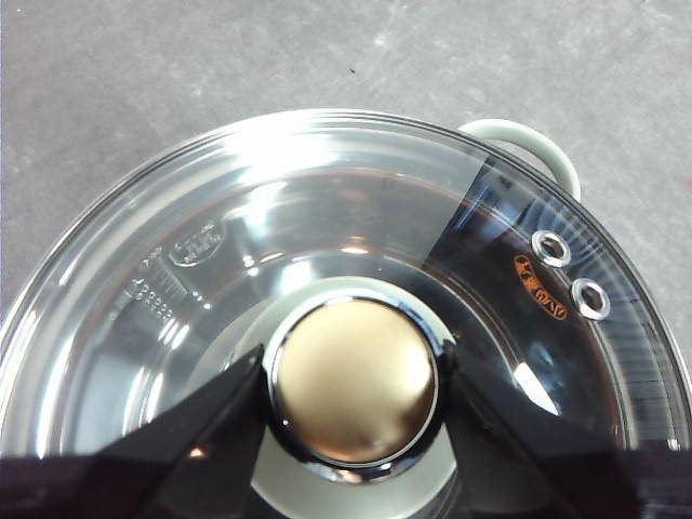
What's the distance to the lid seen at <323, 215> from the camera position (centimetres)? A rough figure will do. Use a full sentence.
Seen from the camera, the lid seen at <323, 215> lies at a depth of 23 centimetres.
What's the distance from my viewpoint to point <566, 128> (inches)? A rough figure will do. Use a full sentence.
The distance between the lens and point <566, 128> is 15 inches.
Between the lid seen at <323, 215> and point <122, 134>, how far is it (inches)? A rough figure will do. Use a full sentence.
The 3D distance between point <122, 134> and the lid seen at <323, 215> comes to 9 inches.
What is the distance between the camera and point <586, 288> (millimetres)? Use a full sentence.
Looking through the camera, point <586, 288> is about 199 millimetres away.
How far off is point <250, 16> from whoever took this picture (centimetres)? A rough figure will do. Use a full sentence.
Measured from the camera, point <250, 16> is 41 centimetres away.
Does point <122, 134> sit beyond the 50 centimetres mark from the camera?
no
